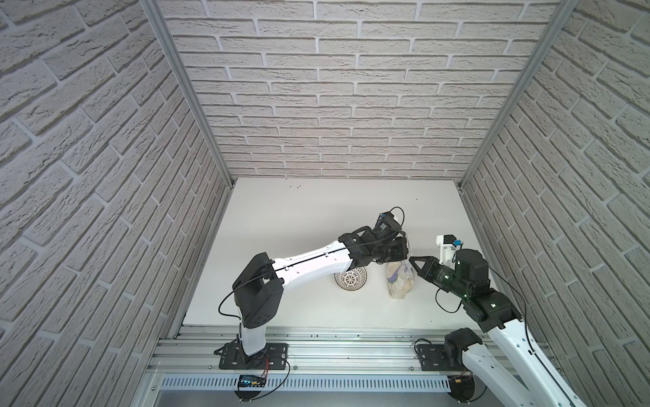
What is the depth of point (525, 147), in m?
0.869
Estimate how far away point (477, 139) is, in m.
1.073
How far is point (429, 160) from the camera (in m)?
1.163
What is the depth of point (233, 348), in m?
0.760
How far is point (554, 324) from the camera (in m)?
0.750
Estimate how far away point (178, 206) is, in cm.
86.1
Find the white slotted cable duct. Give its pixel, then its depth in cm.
(209, 383), 71.0 cm
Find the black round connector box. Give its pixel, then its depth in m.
(461, 386), 0.708 m
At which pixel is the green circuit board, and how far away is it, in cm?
(252, 381), 72.5 cm
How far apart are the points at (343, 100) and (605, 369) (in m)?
1.079
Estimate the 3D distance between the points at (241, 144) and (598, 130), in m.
1.181
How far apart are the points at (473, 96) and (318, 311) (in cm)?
97.3
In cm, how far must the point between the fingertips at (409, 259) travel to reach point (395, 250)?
10.5
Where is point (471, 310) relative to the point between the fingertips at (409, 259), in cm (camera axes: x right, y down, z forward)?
6.8, 6.4, -22.2
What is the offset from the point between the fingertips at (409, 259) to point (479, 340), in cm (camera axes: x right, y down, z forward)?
14.8, 19.0, -11.4
